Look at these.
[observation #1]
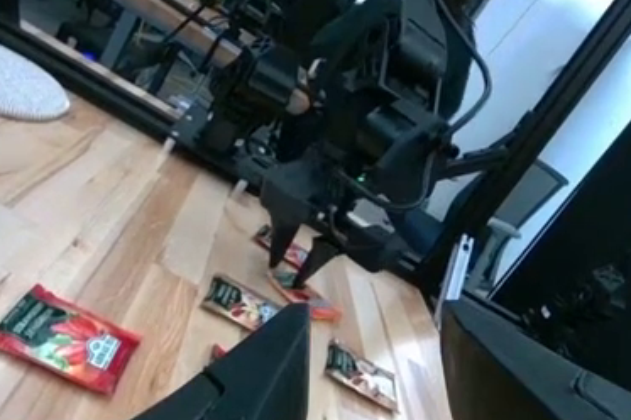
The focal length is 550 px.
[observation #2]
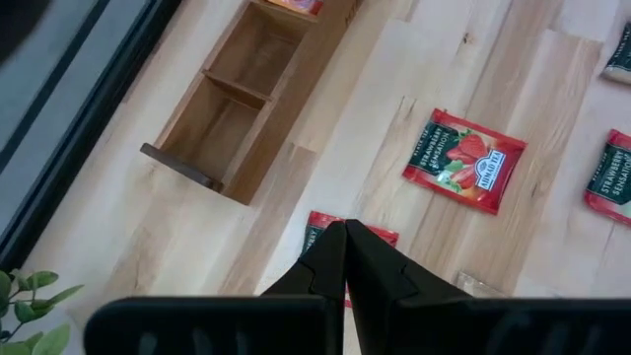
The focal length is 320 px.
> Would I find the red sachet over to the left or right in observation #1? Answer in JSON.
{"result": "left"}
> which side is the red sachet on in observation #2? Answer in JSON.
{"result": "right"}
